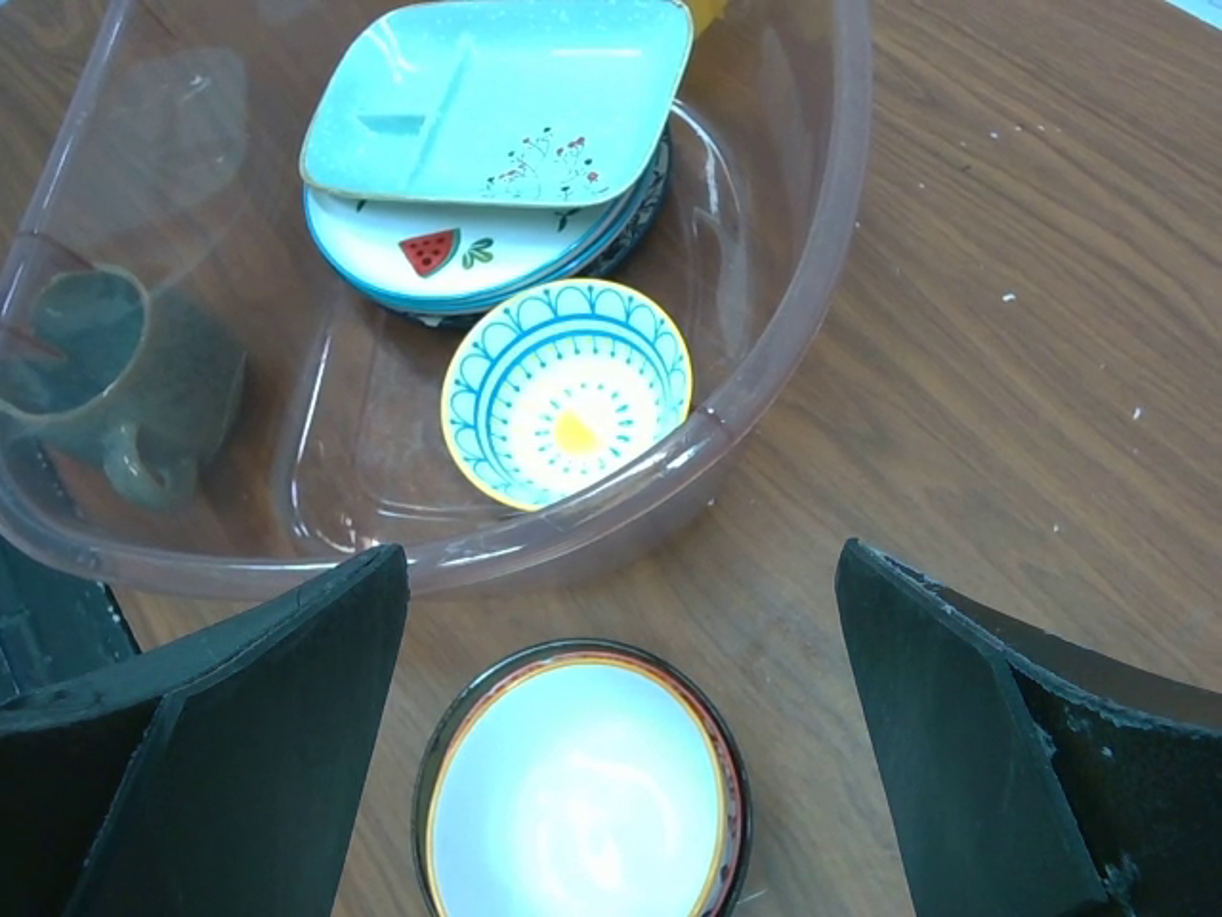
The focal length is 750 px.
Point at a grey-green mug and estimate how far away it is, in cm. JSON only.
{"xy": [138, 392], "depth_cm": 37.0}
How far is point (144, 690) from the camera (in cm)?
7.6
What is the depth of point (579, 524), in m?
0.22
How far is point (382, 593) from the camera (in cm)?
13.6
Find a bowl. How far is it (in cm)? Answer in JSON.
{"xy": [583, 778], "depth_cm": 29.7}
